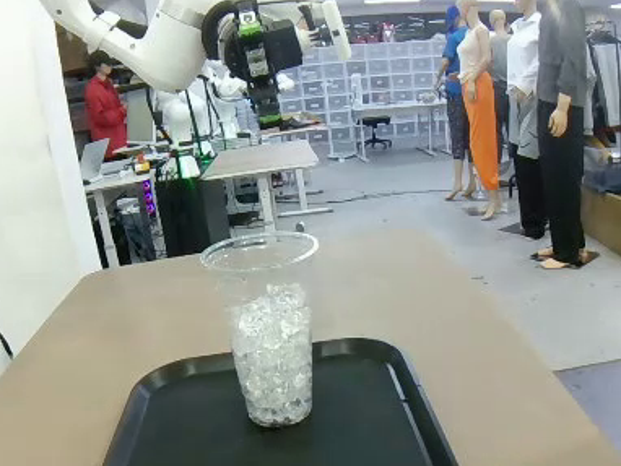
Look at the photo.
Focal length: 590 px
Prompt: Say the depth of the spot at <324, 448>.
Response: 42 centimetres.

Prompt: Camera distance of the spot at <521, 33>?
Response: 368 centimetres.

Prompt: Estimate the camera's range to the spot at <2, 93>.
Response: 174 centimetres.

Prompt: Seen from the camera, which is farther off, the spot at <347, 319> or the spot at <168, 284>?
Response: The spot at <168, 284>.

